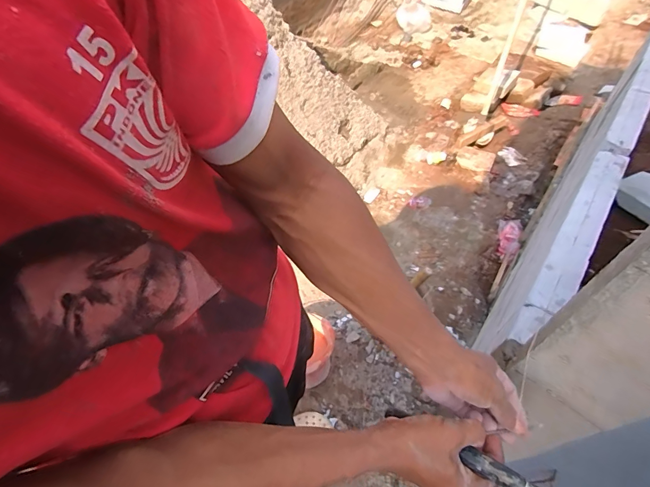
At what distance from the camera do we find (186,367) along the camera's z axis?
0.308 metres

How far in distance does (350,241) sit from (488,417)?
27.3cm

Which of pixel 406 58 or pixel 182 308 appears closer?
pixel 182 308

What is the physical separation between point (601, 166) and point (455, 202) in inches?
33.73

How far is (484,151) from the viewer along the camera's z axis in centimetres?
194.8

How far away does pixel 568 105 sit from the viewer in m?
2.051

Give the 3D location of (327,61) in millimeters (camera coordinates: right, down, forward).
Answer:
(15, -1133, 2234)

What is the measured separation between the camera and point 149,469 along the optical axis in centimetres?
27.9

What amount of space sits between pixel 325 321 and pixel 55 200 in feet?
3.653

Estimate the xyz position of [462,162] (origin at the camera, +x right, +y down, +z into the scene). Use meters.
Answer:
(0.716, -0.422, 1.864)

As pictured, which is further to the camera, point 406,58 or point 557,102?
point 406,58

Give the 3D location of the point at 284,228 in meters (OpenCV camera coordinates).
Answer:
(-0.036, -0.013, 0.316)

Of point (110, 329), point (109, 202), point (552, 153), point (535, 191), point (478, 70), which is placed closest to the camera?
point (109, 202)

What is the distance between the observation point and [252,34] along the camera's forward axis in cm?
21.9

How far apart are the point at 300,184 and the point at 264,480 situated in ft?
0.841

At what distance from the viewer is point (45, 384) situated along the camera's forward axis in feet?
0.612

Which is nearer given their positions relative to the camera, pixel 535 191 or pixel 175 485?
pixel 175 485

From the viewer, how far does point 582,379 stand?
42.0 cm

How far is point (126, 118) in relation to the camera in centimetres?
16.4

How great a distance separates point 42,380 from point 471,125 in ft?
7.180

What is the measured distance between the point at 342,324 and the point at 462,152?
1144mm

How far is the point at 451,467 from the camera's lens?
13.67 inches

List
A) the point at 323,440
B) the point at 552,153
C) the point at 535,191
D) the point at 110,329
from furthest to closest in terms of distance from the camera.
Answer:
the point at 552,153
the point at 535,191
the point at 323,440
the point at 110,329
